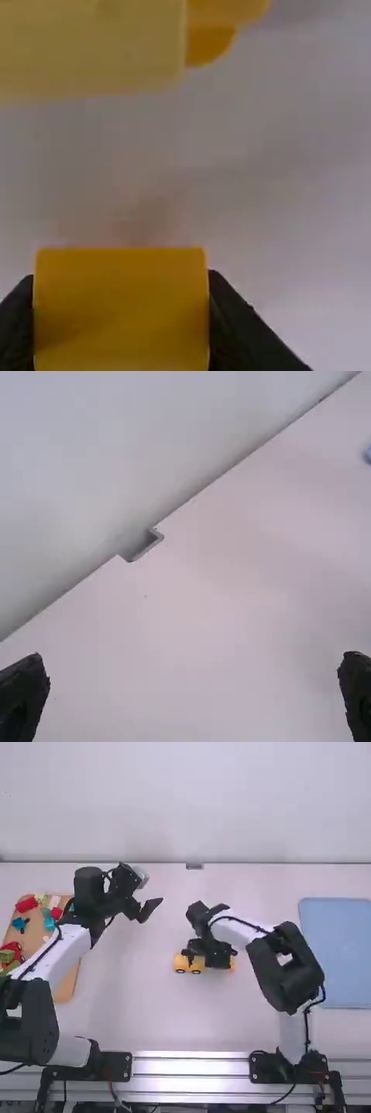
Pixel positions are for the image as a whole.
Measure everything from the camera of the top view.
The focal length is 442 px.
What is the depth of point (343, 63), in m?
0.09
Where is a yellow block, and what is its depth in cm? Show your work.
Position in the image: (121, 294)
Opposite edges: (34, 324), (209, 324)
Size in pixels = 209 - 34 = 175 px
Actual size: about 3.1 cm
Depth = focal length * actual size / size in pixels = 442 * 3.1 / 175 = 7.8 cm
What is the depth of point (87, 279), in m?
0.08
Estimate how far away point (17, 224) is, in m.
0.11
